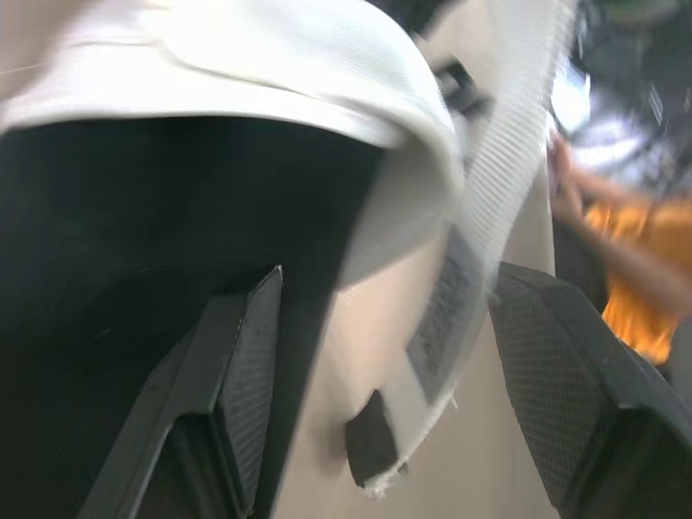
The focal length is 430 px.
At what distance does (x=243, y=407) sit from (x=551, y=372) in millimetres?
50

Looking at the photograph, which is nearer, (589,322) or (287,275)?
(589,322)

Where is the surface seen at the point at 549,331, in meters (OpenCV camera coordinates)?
(0.033, 0.012, 0.070)

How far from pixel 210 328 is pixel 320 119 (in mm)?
46

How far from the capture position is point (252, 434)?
0.231 feet

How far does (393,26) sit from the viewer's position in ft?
0.325

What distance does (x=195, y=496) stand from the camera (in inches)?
2.32

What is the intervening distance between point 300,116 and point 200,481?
0.066 meters

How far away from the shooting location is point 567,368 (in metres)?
0.066

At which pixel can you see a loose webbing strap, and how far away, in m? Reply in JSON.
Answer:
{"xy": [497, 183], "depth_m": 0.086}

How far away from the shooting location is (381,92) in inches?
3.56

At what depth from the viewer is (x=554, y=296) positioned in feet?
0.241

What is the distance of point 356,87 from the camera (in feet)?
0.294

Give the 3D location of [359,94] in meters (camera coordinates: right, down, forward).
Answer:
(0.002, -0.034, 0.089)

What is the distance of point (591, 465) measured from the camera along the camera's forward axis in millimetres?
60

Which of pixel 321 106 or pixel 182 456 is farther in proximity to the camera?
pixel 321 106
